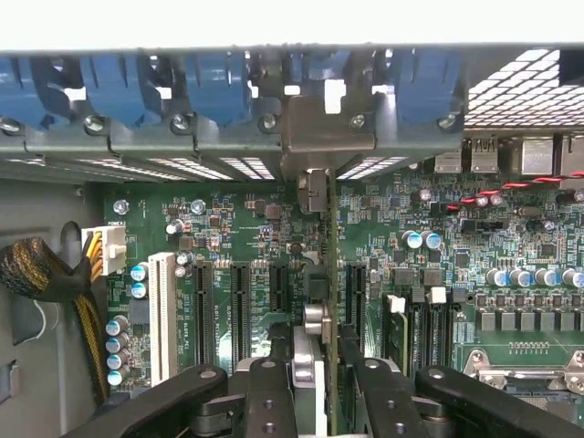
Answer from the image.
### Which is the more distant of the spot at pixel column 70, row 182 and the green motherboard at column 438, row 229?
The green motherboard at column 438, row 229.

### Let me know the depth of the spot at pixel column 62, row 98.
About 7.8 centimeters.

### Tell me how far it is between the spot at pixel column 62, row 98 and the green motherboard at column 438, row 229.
About 17.6 centimeters.

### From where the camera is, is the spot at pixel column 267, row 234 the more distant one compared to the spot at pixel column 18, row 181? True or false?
True.

